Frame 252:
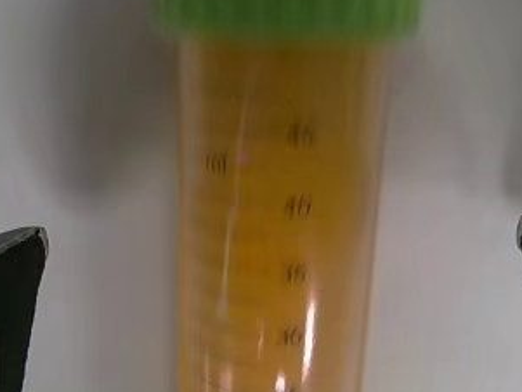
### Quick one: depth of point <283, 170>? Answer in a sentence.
It's 8.6 centimeters away.

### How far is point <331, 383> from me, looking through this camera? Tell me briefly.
10.4 centimeters or so.

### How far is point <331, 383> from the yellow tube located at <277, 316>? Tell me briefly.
Close to 1.7 centimeters.

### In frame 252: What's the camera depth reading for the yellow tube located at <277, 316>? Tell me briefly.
Depth: 9.5 centimeters.

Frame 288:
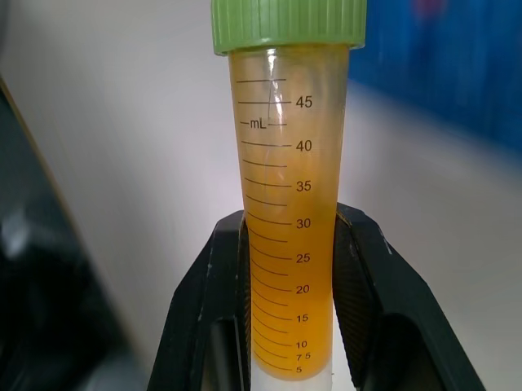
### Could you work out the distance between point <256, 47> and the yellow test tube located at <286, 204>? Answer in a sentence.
I get 3.3 centimeters.

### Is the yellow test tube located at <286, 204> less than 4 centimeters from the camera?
no

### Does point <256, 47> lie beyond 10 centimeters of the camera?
no

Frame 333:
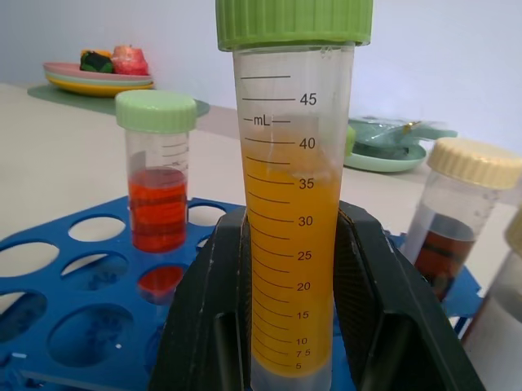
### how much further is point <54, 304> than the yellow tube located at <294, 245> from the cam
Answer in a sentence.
It's 4.3 centimeters farther away.

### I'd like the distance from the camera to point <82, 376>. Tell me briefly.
Looks like 10.1 centimeters.

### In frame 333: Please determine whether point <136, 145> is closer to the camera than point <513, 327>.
no

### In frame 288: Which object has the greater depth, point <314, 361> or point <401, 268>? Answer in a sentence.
I'd go with point <314, 361>.

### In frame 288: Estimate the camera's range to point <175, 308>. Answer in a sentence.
The camera is 6.1 centimeters from point <175, 308>.

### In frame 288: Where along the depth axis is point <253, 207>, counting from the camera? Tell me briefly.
Looks like 7.9 centimeters.

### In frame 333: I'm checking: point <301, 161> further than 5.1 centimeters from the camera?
yes

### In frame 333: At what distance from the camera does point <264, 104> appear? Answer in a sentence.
The camera is 7.0 centimeters from point <264, 104>.

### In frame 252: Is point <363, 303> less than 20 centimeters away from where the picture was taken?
yes

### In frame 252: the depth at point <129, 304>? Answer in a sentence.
That's 12.0 centimeters.

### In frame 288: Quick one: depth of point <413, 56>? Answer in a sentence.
Point <413, 56> sits about 15.6 centimeters away.

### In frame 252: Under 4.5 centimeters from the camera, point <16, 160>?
no

